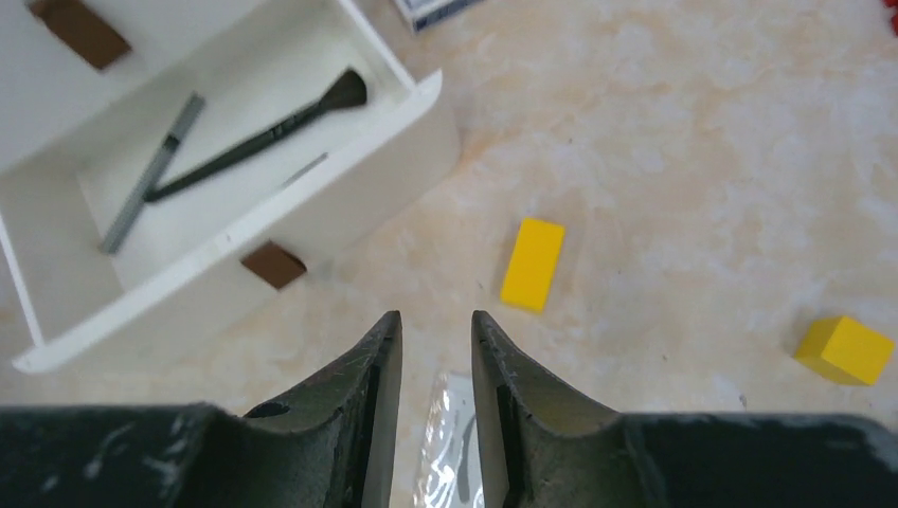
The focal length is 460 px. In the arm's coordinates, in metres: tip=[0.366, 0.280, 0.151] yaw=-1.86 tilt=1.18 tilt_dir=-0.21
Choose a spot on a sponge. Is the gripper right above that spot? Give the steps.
Sponge: pixel (540, 235)
Spot straight below the gripper: (480, 356)
Gap right in the picture ~ 0.038 m
Gap up in the picture ~ 0.065 m
Picture right, in the arm's axes = (cos(yaw), sin(yaw)) = (cos(-1.86), sin(-1.86)) = (-0.285, -0.958)
Picture up, in the arm's axes = (-sin(yaw), cos(yaw)) = (0.958, -0.285)
Move = gap right * picture right + gap up * picture up = 0.038 * (-0.285, -0.958) + 0.065 * (0.958, -0.285) = (0.051, -0.055) m
Goal = tip + move = (0.366, 0.280) + (0.051, -0.055) = (0.417, 0.225) m
Distance to move = sqrt(0.051**2 + (-0.055)**2) = 0.075 m
Lined up (within 0.02 m)? 0.075 >= 0.02, so no
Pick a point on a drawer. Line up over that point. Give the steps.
Drawer: pixel (126, 309)
Spot straight below the gripper: (480, 356)
Gap right in the picture ~ -0.172 m
Gap up in the picture ~ 0.019 m
Picture right, in the arm's axes = (cos(yaw), sin(yaw)) = (cos(-1.86), sin(-1.86)) = (-0.285, -0.958)
Picture up, in the arm's axes = (-sin(yaw), cos(yaw)) = (0.958, -0.285)
Move = gap right * picture right + gap up * picture up = -0.172 * (-0.285, -0.958) + 0.019 * (0.958, -0.285) = (0.067, 0.159) m
Goal = tip + move = (0.366, 0.280) + (0.067, 0.159) = (0.433, 0.439) m
Distance to move = sqrt(0.067**2 + 0.159**2) = 0.173 m
Lined up already (within 0.02 m)? 0.173 >= 0.02, so no
